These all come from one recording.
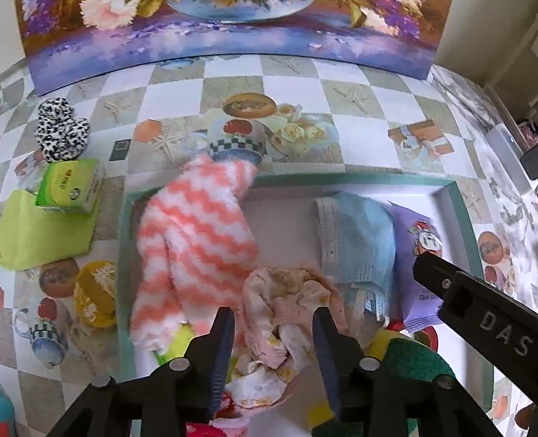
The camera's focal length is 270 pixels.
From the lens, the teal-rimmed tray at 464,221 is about 205 mm away.
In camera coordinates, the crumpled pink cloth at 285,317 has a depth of 137 mm.
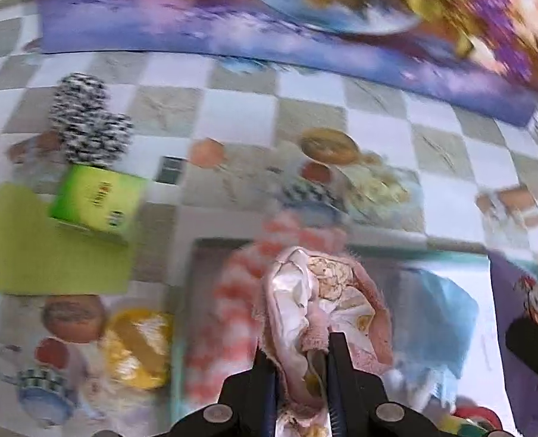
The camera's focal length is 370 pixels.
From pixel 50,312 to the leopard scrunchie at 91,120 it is 153 mm.
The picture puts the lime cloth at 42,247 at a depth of 238 mm.
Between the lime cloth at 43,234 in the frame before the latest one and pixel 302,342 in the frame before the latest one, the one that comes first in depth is pixel 302,342 in the frame before the latest one.
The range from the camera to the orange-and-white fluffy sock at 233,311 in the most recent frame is 194 mm.
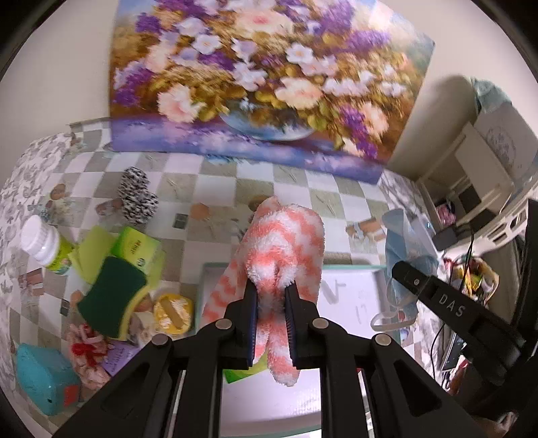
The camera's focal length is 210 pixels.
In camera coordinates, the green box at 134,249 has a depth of 231 mm.
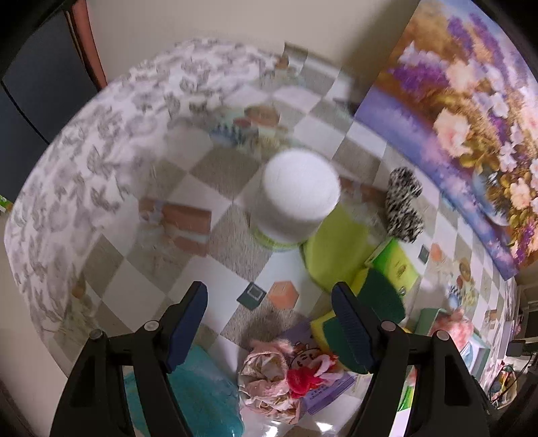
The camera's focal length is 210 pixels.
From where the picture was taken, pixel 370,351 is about 63 mm away.
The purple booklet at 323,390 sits 160 mm from the camera.
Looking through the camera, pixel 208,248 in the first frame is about 156 mm away.
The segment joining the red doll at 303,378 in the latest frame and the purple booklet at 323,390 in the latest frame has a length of 52 mm.
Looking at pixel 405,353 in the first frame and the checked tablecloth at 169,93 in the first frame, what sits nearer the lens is pixel 405,353 in the first frame.
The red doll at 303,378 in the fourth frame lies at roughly 140 mm from the camera.
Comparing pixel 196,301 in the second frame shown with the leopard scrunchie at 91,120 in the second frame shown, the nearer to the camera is pixel 196,301 in the second frame shown.
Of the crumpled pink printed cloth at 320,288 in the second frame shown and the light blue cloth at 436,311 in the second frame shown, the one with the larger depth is the light blue cloth.
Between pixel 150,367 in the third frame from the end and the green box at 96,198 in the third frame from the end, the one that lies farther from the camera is the green box at 96,198 in the third frame from the end.
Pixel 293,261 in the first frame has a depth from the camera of 197 mm.
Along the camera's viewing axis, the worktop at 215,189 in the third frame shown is 330 mm out.
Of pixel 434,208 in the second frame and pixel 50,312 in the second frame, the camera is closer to pixel 50,312 in the second frame.
